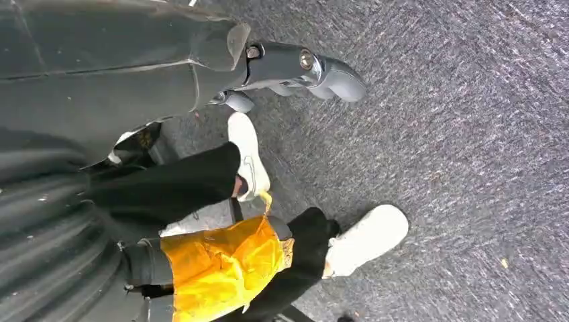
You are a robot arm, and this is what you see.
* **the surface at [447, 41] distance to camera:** 50.6 centimetres
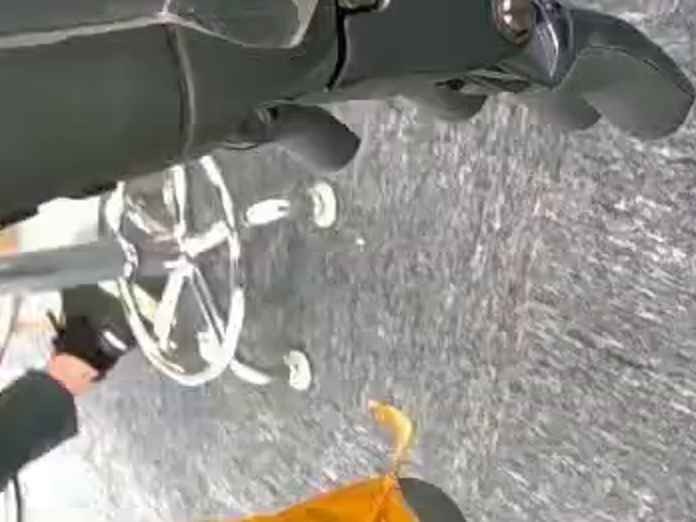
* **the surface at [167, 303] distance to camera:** 116.8 centimetres
